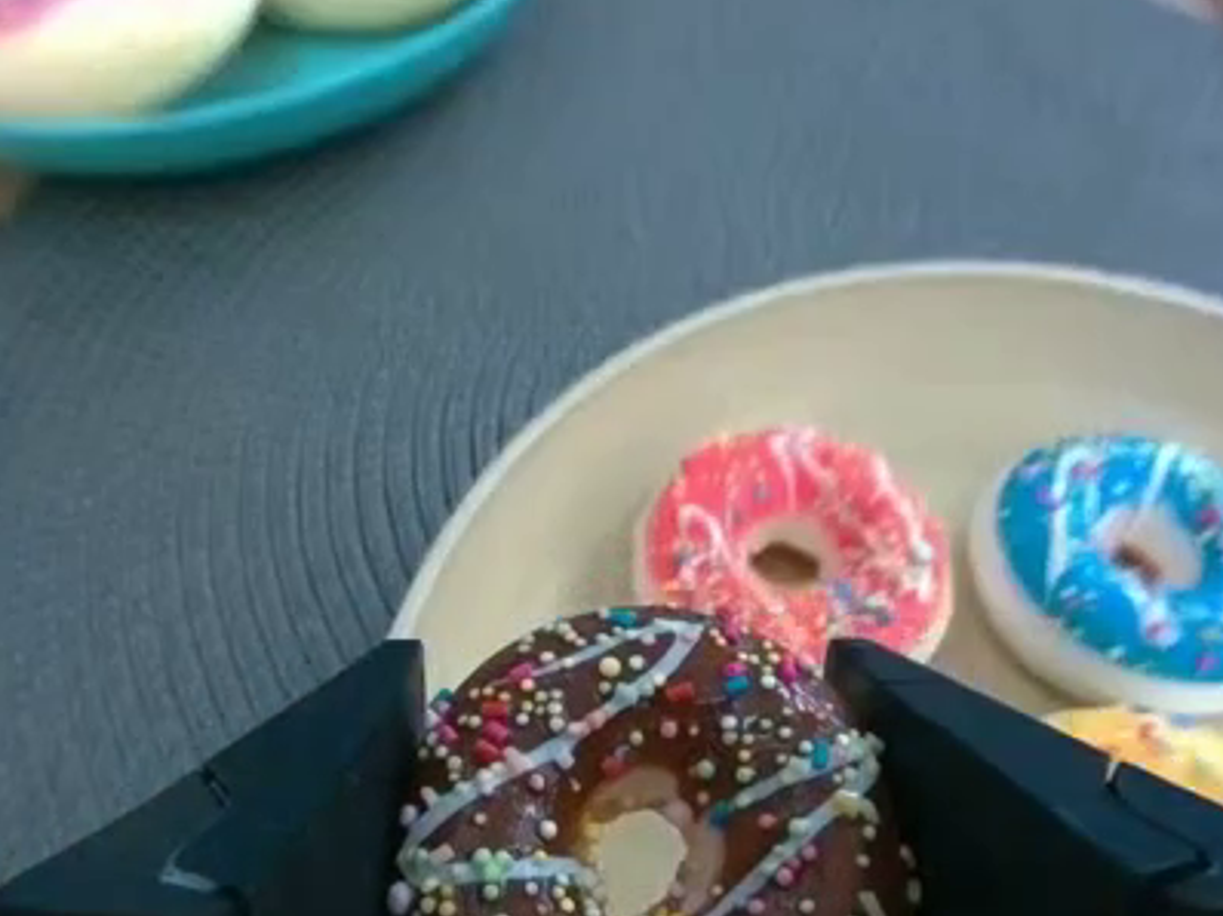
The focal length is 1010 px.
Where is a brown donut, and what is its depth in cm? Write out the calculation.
Position in the image: (640, 711)
Edges: (407, 845), (898, 845)
Apparent size = 898 - 407 = 491 px
Physical size: about 4.1 cm
Distance from the camera = focal length * physical size / apparent size = 1010 * 4.1 / 491 = 8.4 cm
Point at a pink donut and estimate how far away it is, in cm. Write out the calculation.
Position in the image: (791, 542)
Edges: (664, 491), (950, 593)
Apparent size = sqrt((950 - 664)^2 + (593 - 491)^2) = 304 px
Physical size: about 4.7 cm
Distance from the camera = focal length * physical size / apparent size = 1010 * 4.7 / 304 = 15.6 cm
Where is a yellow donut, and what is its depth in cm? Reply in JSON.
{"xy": [1193, 757], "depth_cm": 13.4}
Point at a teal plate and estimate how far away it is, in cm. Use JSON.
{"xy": [225, 130], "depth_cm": 20.6}
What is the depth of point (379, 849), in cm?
8.5
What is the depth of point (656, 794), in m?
0.091
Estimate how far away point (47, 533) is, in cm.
18.2
